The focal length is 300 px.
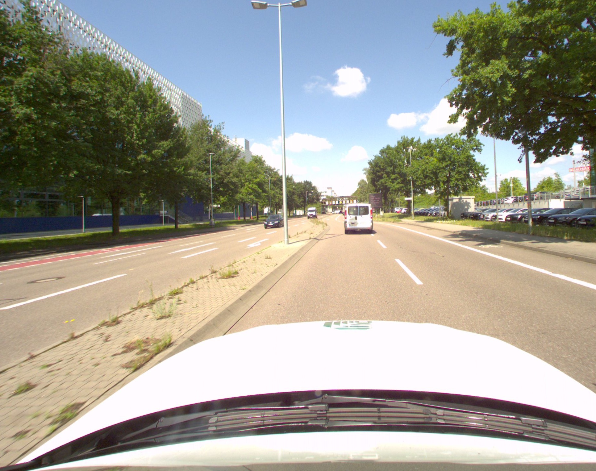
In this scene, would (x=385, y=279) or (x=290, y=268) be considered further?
(x=290, y=268)

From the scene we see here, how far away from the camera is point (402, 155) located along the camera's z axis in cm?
4968

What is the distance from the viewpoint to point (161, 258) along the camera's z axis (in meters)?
13.7

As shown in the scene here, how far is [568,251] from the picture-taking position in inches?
329

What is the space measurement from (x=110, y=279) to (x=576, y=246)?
14.7m

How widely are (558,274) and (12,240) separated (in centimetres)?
3960

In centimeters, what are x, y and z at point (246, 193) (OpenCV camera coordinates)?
(-987, -856, 6293)

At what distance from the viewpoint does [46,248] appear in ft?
82.2

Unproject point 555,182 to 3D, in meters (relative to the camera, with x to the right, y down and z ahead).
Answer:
(49.51, -9.70, 49.89)

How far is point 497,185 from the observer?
73.5 feet

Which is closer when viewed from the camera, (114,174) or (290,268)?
(290,268)

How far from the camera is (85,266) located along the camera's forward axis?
13019 millimetres

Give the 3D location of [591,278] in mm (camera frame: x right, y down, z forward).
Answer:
(6352, 949, 5675)

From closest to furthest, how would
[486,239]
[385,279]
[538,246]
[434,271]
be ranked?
[385,279] < [434,271] < [538,246] < [486,239]

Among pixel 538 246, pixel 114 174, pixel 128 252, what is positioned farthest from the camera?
pixel 114 174

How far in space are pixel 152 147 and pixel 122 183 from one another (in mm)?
5837

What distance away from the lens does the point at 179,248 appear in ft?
59.6

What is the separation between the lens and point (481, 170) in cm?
2521

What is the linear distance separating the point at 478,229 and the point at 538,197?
3510 cm

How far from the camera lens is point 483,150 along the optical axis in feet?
83.4

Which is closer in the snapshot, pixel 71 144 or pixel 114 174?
pixel 71 144

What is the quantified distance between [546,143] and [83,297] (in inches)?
724

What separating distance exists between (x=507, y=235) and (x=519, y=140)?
4.66 metres
